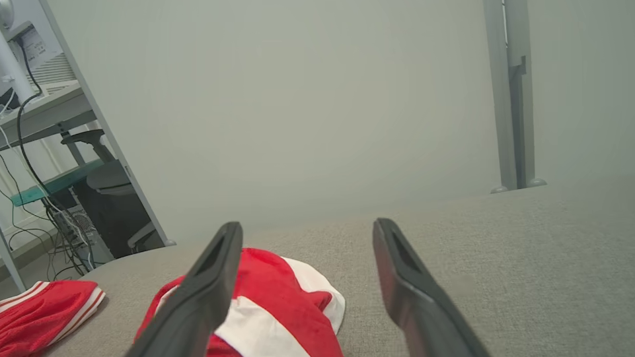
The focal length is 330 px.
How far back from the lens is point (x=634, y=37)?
About 59.2 cm
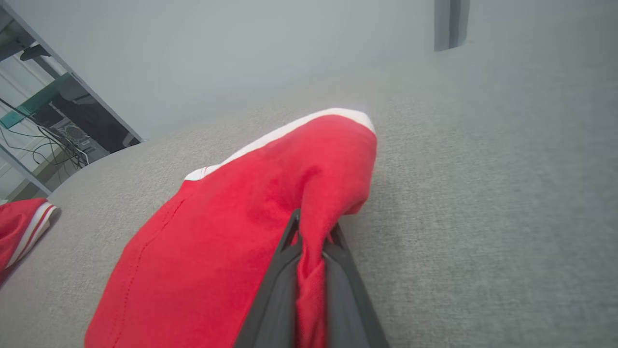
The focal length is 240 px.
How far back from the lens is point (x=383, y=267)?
About 13.6 cm
